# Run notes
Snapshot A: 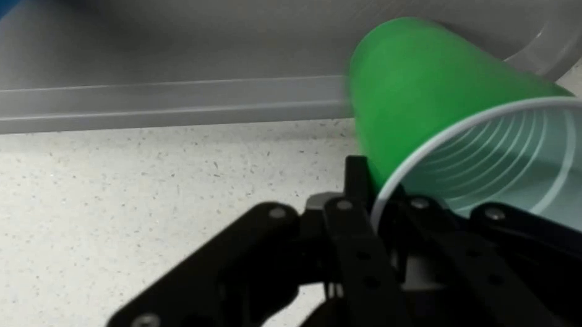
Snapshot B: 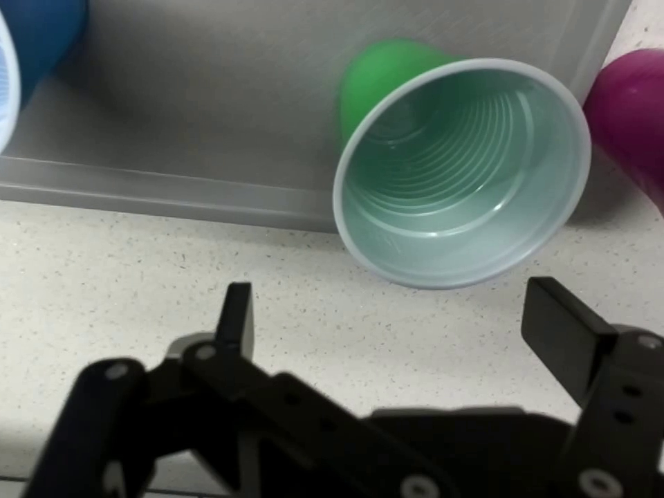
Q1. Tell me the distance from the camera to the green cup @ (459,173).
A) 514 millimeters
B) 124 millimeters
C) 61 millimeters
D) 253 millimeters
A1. D) 253 millimeters

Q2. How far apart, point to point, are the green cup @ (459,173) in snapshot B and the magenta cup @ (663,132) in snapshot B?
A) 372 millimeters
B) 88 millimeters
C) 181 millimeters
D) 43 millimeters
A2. B) 88 millimeters

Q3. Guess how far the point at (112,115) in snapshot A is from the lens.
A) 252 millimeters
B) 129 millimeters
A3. A) 252 millimeters

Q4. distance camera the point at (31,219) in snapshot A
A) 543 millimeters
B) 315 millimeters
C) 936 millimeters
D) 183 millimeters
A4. B) 315 millimeters

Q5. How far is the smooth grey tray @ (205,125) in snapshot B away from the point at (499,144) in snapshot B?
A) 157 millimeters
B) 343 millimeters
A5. A) 157 millimeters

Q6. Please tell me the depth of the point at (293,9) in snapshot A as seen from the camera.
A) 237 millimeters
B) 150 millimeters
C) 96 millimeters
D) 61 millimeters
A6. A) 237 millimeters

